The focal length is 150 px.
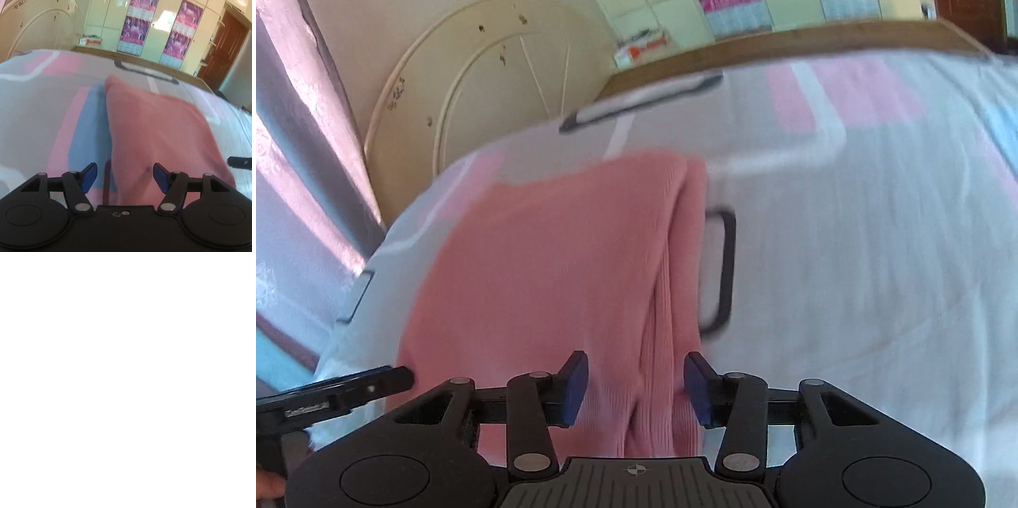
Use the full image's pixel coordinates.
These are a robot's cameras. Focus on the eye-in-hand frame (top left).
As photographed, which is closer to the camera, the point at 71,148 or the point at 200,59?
the point at 71,148

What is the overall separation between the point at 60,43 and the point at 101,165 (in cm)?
145.0

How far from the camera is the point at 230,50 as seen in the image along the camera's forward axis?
2394 millimetres

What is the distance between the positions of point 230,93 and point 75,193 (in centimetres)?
391.7

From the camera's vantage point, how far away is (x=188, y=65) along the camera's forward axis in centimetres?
234.8

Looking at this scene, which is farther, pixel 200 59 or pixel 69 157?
pixel 200 59

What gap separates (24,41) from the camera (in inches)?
23.52

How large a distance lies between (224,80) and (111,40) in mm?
2925

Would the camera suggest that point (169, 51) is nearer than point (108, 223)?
No

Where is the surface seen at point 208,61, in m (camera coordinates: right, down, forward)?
(1.879, -1.496, 2.669)

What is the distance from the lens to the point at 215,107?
0.49 metres

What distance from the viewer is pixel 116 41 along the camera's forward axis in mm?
2070

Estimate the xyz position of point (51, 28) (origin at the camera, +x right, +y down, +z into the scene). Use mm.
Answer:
(-605, -799, 850)

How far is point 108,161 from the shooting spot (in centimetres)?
21.4

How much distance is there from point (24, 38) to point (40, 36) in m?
0.21

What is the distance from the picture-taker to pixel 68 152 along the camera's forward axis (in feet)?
0.69

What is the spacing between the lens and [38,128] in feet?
0.72
